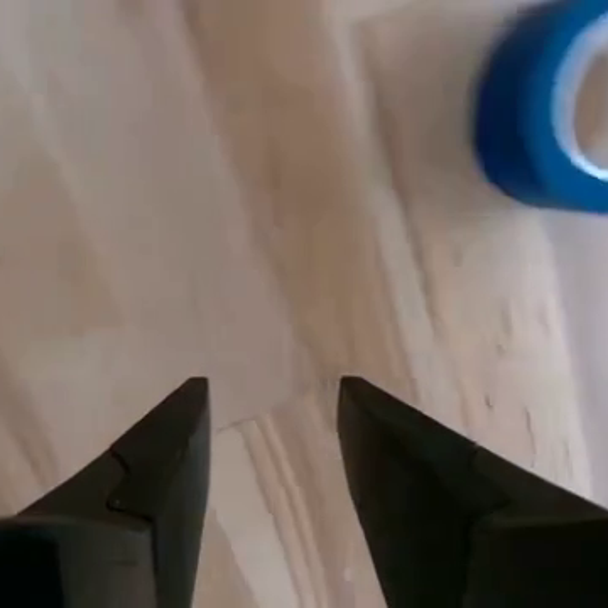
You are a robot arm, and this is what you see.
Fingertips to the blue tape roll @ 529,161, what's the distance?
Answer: 9.7 centimeters
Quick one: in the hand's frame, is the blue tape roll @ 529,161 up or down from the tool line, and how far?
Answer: up by 4.1 centimeters
